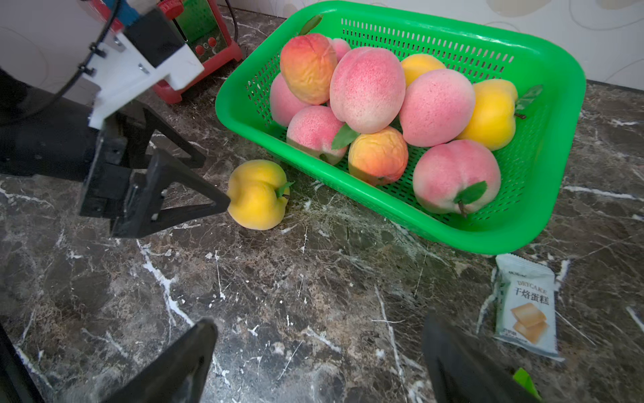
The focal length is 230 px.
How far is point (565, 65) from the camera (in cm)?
23.5
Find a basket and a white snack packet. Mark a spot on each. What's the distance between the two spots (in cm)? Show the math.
Basket: at (486, 52), depth ~ 28.4 cm
White snack packet: at (526, 323), depth ~ 21.5 cm
Offset across the image ~ 28.4 cm
Depth offset = 28.4 - 21.5 = 6.9 cm
Total distance = sqrt(offset across the image**2 + depth offset**2) = sqrt(28.4**2 + 6.9**2) = 29.2 cm
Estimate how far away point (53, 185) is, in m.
0.41
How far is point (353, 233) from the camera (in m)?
0.29
